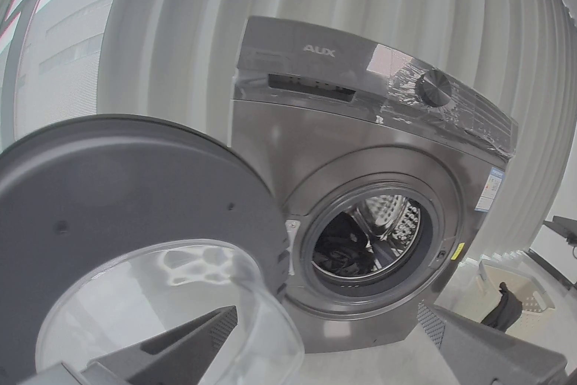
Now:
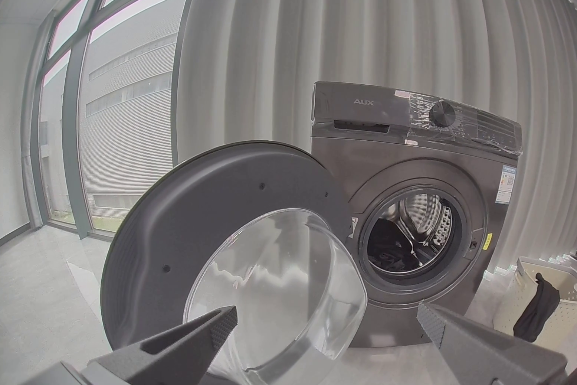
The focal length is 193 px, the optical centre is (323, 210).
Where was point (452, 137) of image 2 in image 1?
[441, 122]
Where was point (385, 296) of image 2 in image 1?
[333, 307]
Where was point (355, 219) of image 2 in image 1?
[295, 223]
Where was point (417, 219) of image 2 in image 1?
[376, 209]
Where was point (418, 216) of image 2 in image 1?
[378, 206]
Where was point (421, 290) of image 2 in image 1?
[373, 299]
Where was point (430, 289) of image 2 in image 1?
[384, 298]
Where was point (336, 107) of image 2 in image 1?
[275, 56]
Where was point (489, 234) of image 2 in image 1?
[461, 244]
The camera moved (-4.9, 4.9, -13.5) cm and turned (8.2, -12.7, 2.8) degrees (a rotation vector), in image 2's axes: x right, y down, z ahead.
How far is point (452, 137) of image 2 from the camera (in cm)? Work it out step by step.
Match in image 1: (441, 122)
Lens distortion: too large to triangulate
Depth by eye ≈ 37.8 cm
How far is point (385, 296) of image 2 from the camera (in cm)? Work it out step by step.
Match in image 1: (333, 307)
Lens distortion: too large to triangulate
Depth by eye ≈ 54.4 cm
